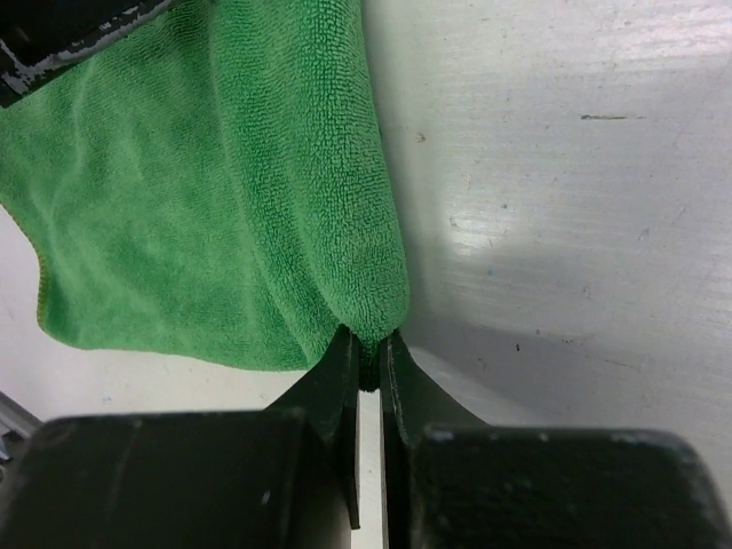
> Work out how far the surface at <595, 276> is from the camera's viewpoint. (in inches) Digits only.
4.6
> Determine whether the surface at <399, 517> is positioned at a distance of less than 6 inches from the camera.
Yes
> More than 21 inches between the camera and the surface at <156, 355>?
No
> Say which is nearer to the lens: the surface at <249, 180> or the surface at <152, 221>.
surface at <249, 180>
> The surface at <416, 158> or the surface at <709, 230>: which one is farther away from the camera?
surface at <416, 158>
